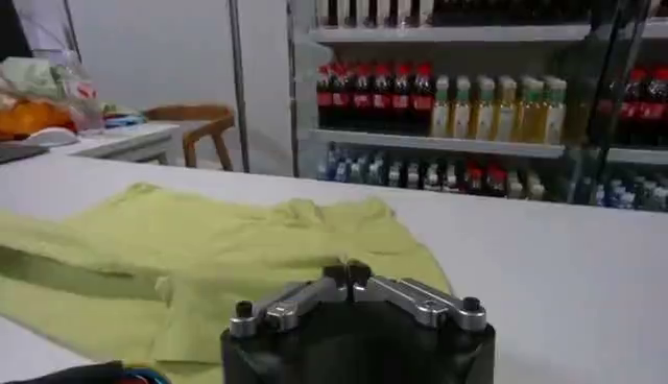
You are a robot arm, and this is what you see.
Input: The spot at pixel (99, 113) or the spot at pixel (143, 29): which one is farther away from the camera?
Output: the spot at pixel (143, 29)
Input: Any shirt in view? Write 1 for yes and 0 for no.
Output: 1
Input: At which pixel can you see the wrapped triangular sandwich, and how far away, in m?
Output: wrapped triangular sandwich not visible
